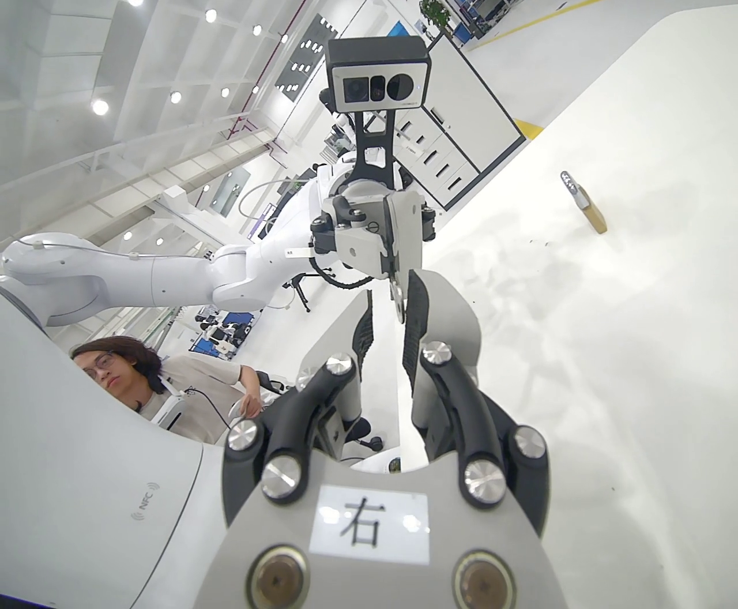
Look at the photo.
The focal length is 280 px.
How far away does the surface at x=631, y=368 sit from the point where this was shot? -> About 17.5 centimetres.
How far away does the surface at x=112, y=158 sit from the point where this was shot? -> About 378.8 centimetres.
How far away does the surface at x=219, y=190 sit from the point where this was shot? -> About 576.6 centimetres.
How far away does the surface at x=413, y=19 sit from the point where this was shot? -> About 461.4 centimetres.
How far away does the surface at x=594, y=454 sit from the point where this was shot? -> About 16.7 centimetres.
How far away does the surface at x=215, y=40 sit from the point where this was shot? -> About 401.9 centimetres.
